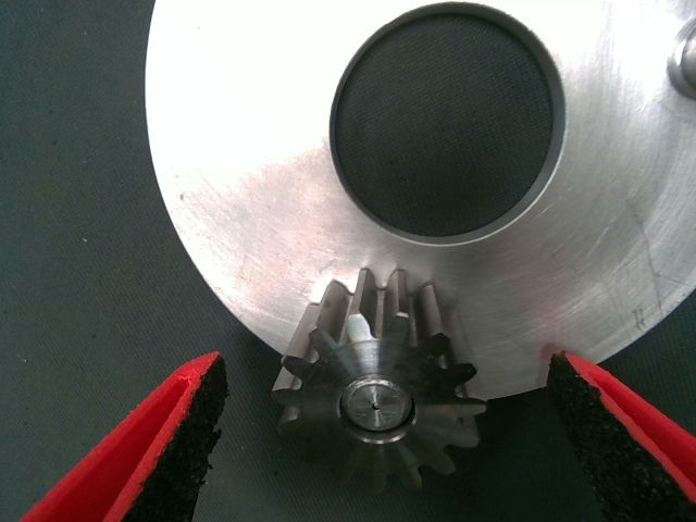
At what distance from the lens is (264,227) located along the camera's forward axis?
100mm

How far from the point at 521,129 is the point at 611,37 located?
0.02m

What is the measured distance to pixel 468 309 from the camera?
0.10 m

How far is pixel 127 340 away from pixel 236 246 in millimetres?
49

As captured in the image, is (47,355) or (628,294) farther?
(47,355)

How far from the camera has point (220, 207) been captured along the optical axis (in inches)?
3.92

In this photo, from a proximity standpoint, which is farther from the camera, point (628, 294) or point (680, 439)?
point (628, 294)

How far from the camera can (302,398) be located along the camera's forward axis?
0.09 m

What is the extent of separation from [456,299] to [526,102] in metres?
0.05

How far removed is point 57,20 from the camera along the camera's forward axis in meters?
0.10

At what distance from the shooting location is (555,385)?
0.10 meters

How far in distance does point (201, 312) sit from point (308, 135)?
0.187ft

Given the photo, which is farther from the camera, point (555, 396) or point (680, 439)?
point (555, 396)

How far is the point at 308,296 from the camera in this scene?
105 mm

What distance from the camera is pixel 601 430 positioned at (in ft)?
0.25

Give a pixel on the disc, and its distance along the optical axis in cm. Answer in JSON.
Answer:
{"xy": [261, 218], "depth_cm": 10.0}

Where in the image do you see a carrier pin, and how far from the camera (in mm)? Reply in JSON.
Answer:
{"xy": [375, 404], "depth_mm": 86}

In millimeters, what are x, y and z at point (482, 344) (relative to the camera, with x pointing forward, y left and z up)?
(105, -33, -19)

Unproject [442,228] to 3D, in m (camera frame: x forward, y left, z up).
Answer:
(0.103, -0.022, 0.010)
